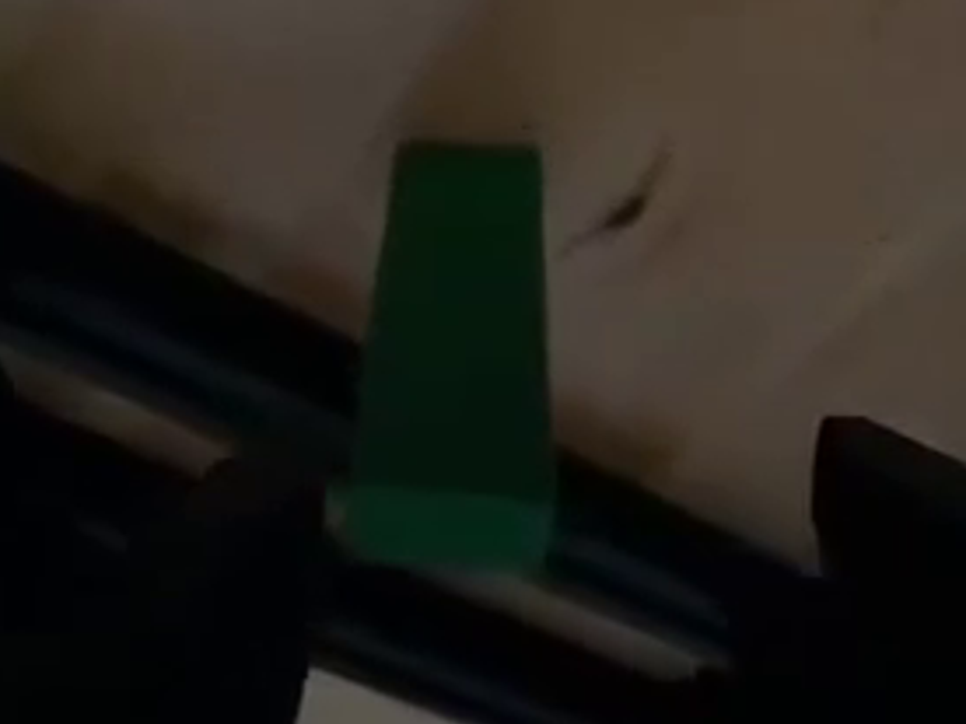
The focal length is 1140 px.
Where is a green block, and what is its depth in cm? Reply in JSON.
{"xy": [446, 498], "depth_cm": 13.0}
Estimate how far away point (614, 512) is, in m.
0.23
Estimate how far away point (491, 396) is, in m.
0.14
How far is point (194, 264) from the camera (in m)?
0.20
